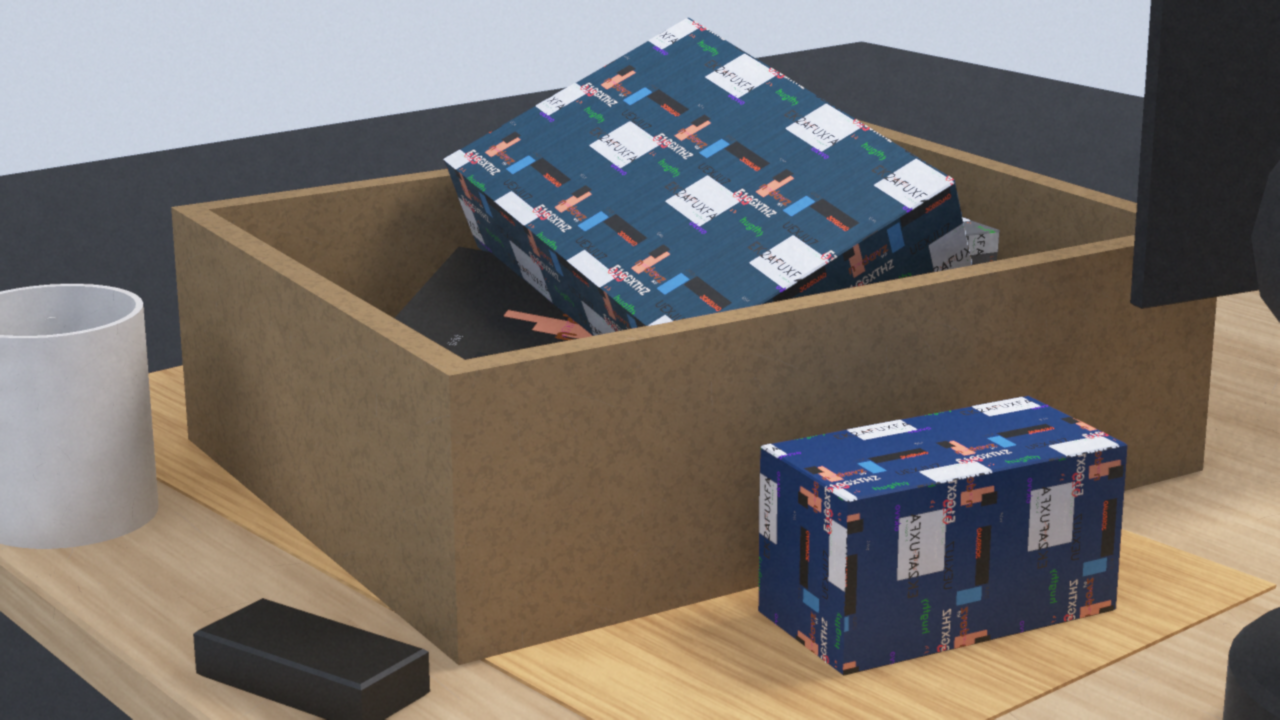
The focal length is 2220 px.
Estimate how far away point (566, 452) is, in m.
0.870
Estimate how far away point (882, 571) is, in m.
0.853
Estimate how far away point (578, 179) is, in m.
1.059
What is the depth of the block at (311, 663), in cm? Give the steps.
True size ≈ 9.2 cm
Edges: (201, 629), (419, 698)
Apparent size = √((419 - 201)² + (698 - 629)²) = 229 px
Distance = focal length × true size / apparent size = 2220 × 9.2 / 229 = 89.2 cm
